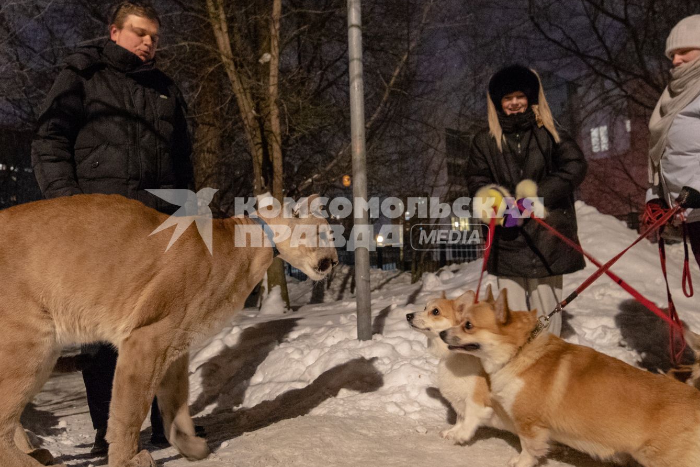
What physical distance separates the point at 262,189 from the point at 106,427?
6.03 m

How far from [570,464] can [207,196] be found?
18.8ft

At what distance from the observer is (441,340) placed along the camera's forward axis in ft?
12.9

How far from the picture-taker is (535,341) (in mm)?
3709

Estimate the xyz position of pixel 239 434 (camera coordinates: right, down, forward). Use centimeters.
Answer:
(-84, 151, 432)

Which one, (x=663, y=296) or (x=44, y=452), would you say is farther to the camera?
(x=663, y=296)

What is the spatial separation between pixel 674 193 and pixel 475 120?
976 cm

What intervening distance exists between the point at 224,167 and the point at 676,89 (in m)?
8.93

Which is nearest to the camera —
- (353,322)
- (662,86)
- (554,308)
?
(554,308)

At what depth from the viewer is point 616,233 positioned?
362 inches

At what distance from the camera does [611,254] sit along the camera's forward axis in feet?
27.5

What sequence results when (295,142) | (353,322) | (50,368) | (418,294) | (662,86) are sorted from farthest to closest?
(662,86)
(295,142)
(418,294)
(353,322)
(50,368)

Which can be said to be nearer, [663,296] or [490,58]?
[663,296]

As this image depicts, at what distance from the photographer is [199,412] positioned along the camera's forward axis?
5401 mm

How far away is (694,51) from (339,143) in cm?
758

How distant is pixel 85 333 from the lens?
10.5 feet

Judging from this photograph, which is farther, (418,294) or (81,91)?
(418,294)

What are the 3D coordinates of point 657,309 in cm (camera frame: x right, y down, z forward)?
(215, 53, 403)

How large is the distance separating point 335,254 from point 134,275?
1.53 metres

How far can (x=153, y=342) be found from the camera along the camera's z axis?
324 cm

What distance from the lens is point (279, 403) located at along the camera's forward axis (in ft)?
16.5

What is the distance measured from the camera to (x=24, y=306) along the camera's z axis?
303 centimetres

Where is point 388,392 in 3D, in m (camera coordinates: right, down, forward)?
(0.32, 1.30, 4.70)
